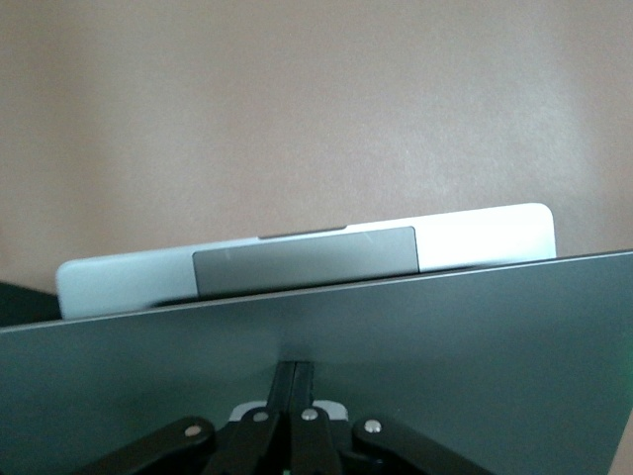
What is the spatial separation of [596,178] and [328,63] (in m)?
0.180

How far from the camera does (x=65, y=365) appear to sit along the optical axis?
0.522ft

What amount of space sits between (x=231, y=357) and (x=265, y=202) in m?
0.107

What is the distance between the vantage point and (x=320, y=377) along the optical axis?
0.161m

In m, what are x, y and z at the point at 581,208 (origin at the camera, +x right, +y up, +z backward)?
(0.162, 0.021, -0.236)

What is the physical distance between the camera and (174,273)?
233 mm

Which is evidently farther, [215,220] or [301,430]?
[215,220]

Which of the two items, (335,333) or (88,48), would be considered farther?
(88,48)

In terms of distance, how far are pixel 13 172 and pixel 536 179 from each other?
32.6 centimetres

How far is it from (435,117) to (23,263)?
10.79 inches

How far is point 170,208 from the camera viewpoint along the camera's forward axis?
0.238 m

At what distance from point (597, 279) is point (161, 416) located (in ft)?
0.620

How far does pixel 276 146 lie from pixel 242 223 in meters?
0.051

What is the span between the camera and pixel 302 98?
0.769ft

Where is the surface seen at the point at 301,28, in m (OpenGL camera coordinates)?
(-0.011, 0.130, -0.232)

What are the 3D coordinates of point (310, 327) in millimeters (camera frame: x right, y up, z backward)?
(-4, -35, -155)

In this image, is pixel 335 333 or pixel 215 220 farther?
pixel 215 220

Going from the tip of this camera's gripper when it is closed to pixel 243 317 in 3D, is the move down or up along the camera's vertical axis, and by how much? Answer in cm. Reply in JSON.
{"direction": "up", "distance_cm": 3.2}

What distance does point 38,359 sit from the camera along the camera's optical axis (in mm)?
158

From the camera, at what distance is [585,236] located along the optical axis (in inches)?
9.31

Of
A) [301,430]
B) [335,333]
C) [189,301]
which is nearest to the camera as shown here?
[301,430]

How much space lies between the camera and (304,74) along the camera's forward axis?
9.20 inches

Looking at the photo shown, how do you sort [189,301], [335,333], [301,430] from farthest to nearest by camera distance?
[189,301]
[335,333]
[301,430]

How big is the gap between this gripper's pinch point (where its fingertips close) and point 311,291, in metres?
0.045

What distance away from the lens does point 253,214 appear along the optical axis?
0.779 feet

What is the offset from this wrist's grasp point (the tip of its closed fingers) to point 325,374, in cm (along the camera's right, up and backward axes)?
(1.3, 0.6, 0.3)

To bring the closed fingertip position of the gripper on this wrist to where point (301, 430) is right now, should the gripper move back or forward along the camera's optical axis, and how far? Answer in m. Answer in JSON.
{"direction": "back", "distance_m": 0.059}
